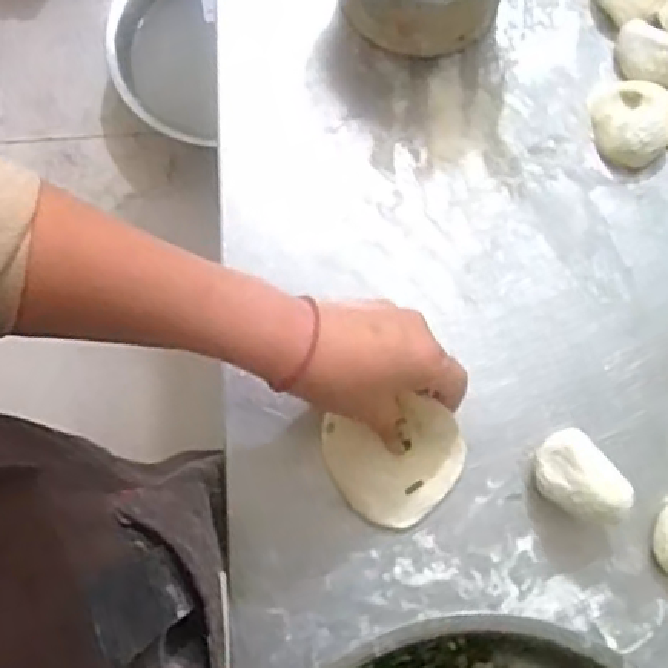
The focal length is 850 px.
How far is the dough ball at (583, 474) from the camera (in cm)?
49.5
